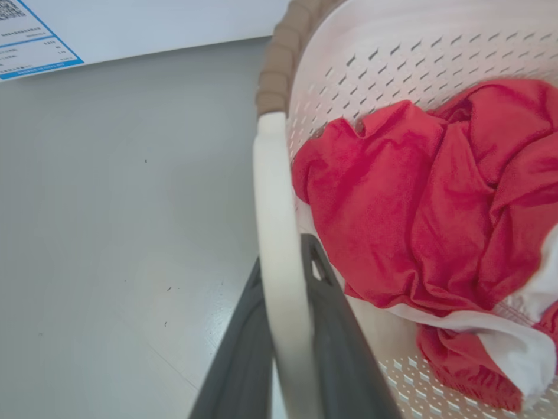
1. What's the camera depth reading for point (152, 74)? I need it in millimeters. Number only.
256
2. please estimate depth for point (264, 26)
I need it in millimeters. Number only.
221
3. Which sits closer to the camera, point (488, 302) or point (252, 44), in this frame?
point (488, 302)
